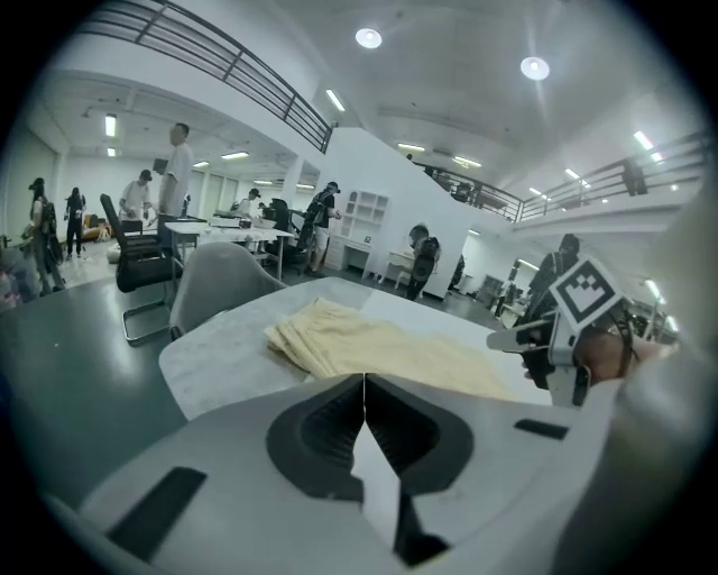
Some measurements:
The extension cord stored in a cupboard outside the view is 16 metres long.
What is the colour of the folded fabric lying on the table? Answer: The folded fabric is pale yellow.
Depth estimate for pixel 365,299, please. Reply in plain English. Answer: Pixel 365,299 sits 60 cm from the camera.
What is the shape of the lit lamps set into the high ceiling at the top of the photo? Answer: The lamps are round.
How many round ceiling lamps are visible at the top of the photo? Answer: Two round lamps
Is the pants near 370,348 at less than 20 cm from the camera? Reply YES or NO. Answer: NO
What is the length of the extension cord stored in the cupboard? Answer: 16 metres
